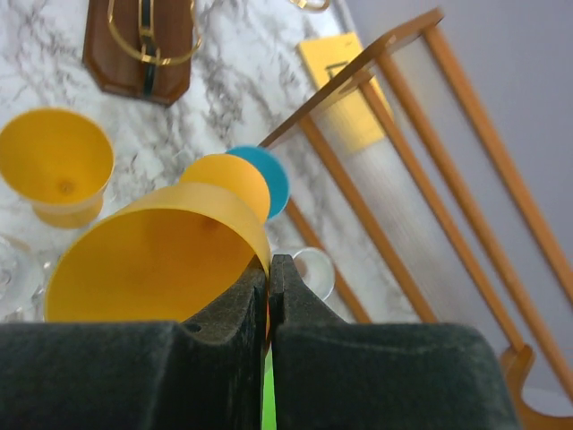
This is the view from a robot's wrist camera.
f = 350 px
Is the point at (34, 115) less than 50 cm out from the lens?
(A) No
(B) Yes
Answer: B
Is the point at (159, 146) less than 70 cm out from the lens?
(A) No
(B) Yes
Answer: B
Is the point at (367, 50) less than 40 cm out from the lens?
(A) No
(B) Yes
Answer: B
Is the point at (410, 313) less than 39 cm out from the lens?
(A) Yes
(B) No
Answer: B
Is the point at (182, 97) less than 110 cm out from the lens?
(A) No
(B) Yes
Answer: B
